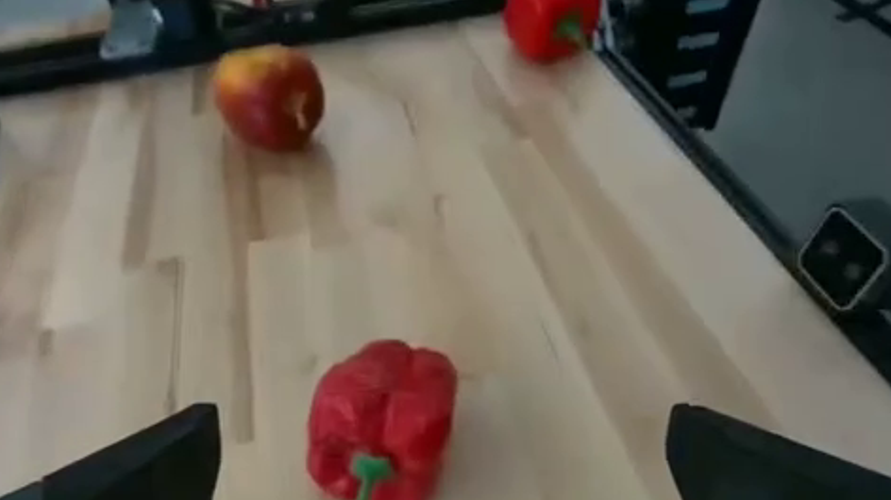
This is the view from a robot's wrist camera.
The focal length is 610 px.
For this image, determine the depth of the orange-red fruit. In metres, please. around 0.439 meters
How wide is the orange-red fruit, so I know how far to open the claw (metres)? around 0.082 meters
